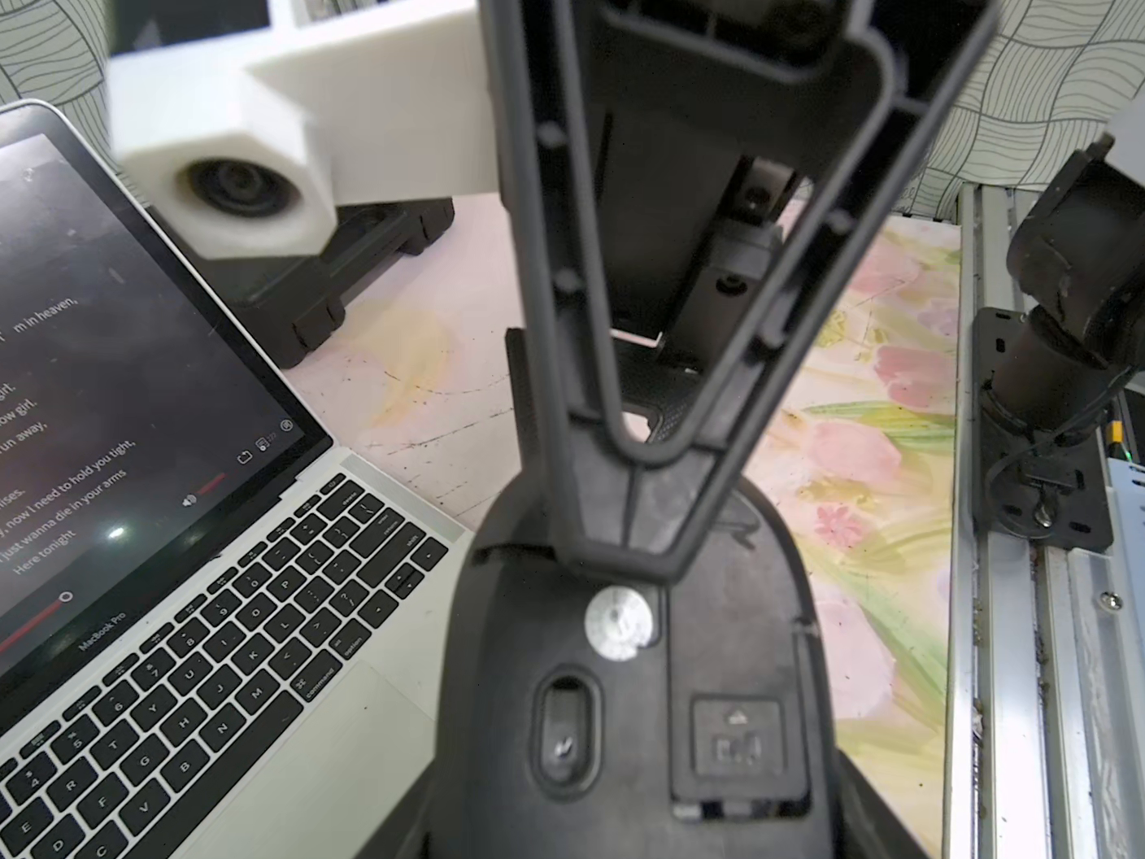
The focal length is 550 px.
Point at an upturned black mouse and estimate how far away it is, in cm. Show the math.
Location: (624, 717)
Opposite edges: (440, 726), (830, 726)
Size in pixels = 830 − 440 = 390 px
Actual size ≈ 5.5 cm
Depth = focal length × actual size / size in pixels = 550 × 5.5 / 390 = 7.8 cm
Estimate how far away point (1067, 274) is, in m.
0.28
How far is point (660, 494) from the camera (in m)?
0.07
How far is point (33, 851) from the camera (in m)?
0.24
